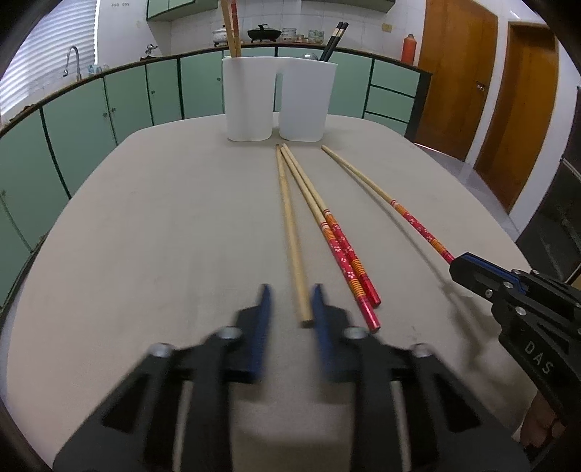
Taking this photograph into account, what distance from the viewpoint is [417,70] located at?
1.119 m

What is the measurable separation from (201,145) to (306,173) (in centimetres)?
16.4

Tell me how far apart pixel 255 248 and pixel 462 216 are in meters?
0.236

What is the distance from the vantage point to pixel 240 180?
216 millimetres

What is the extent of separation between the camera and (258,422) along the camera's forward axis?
3.04 inches

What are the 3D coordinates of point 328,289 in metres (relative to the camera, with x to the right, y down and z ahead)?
(0.022, 0.032, 0.135)

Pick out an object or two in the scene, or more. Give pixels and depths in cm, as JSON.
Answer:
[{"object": "white two-compartment holder", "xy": [251, 100], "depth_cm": 24.7}, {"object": "plain wooden chopstick", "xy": [292, 232], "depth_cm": 16.5}]

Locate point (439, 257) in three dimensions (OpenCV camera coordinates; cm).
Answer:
(12.4, 1.6, 15.9)

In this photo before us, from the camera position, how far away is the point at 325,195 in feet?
0.675

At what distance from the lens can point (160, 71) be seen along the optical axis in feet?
4.016

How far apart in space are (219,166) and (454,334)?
27.2cm

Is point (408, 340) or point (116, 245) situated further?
point (116, 245)

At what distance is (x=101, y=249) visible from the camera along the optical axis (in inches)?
5.50

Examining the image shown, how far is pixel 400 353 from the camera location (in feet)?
0.224

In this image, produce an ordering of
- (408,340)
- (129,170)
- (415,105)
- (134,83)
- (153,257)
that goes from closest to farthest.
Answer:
(408,340)
(153,257)
(129,170)
(134,83)
(415,105)

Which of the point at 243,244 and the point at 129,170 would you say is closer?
the point at 243,244

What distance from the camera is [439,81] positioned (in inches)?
56.87

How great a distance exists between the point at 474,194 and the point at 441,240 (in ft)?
6.175
